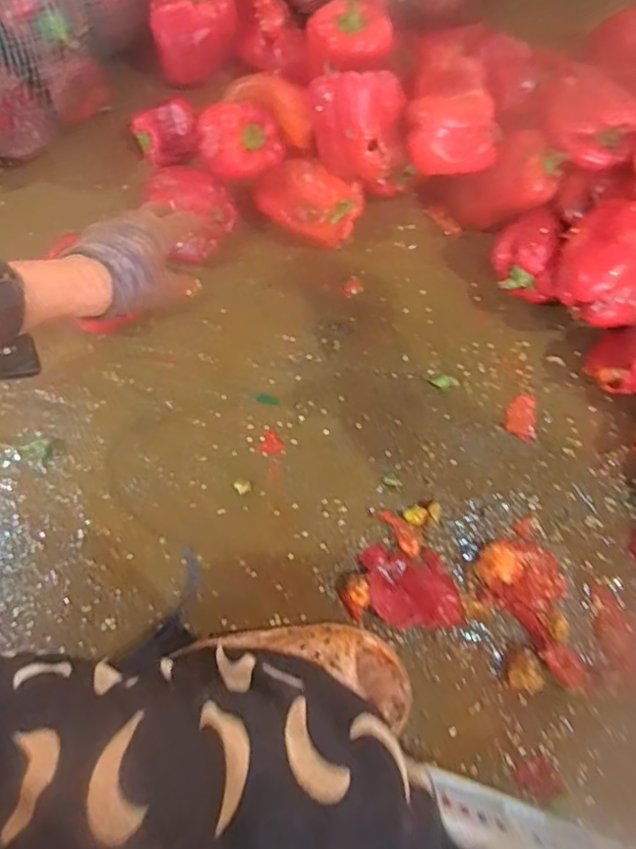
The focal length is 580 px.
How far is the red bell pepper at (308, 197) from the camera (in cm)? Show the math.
Edges: (257, 180), (352, 234)
True span ≈ 12.5 cm
Apparent span = √((352 - 257)² + (234 - 180)²) = 109 px
Distance = focal length × true span / apparent span = 580 × 12.5 / 109 = 66.5 cm
